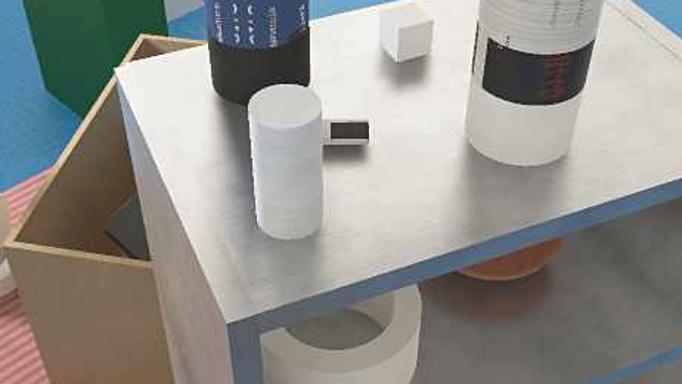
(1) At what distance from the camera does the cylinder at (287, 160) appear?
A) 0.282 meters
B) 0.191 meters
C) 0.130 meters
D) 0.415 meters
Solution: D) 0.415 meters
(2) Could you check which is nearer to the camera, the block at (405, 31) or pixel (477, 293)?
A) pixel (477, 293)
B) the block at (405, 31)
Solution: B) the block at (405, 31)
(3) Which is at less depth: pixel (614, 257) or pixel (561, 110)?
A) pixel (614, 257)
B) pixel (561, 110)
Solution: B) pixel (561, 110)
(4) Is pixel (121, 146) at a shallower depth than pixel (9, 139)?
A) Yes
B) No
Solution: A) Yes
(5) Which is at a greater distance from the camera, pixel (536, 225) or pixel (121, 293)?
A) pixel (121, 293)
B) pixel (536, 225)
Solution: A) pixel (121, 293)
